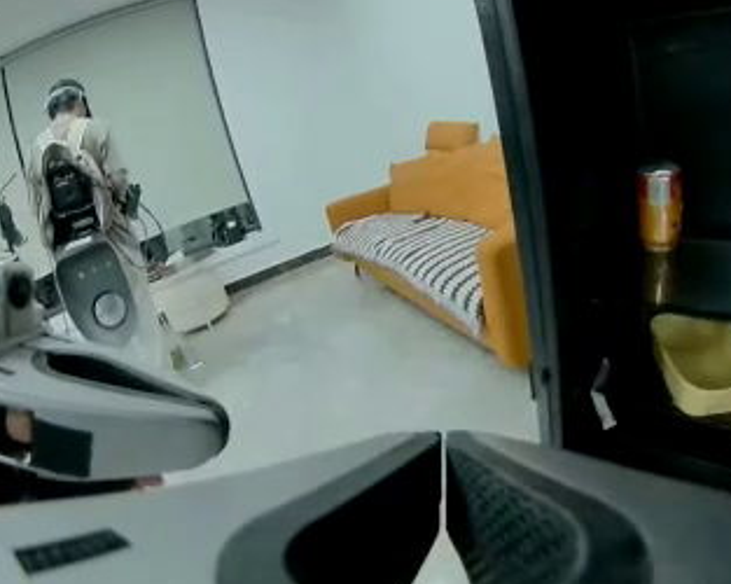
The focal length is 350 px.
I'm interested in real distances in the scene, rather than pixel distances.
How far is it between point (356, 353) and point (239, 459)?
2.054 feet

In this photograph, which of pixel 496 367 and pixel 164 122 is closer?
pixel 496 367

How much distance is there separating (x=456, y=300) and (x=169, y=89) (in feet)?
9.480

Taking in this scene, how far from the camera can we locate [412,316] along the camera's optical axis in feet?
5.474

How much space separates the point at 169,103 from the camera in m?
2.523

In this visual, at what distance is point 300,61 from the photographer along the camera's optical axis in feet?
8.640

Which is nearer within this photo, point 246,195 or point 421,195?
point 421,195

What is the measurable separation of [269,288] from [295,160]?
1.090 m

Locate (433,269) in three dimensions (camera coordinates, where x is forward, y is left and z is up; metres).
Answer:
(1.162, -0.225, 0.073)

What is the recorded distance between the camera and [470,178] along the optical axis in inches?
54.22

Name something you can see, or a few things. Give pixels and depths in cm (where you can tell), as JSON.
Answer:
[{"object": "orange can", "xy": [659, 206], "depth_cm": 33.9}, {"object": "person", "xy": [108, 150]}, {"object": "pale yellow container", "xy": [704, 360], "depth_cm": 33.6}]

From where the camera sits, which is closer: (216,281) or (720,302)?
(720,302)

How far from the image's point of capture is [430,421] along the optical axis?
1053mm

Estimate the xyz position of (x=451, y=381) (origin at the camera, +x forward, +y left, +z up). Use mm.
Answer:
(1180, -290, -314)

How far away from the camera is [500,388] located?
1060mm

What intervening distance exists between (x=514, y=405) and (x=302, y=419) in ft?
2.424

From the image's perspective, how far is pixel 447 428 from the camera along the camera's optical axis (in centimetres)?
100.4

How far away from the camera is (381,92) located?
2155 millimetres
